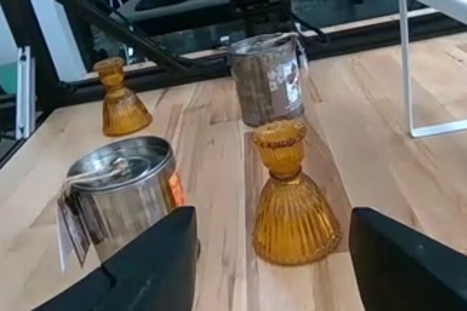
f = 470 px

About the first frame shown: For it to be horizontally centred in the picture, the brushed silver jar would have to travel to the right.
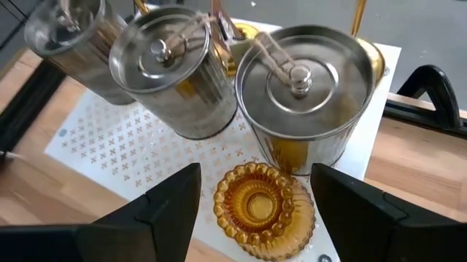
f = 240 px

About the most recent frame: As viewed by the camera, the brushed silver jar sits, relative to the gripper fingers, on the right.
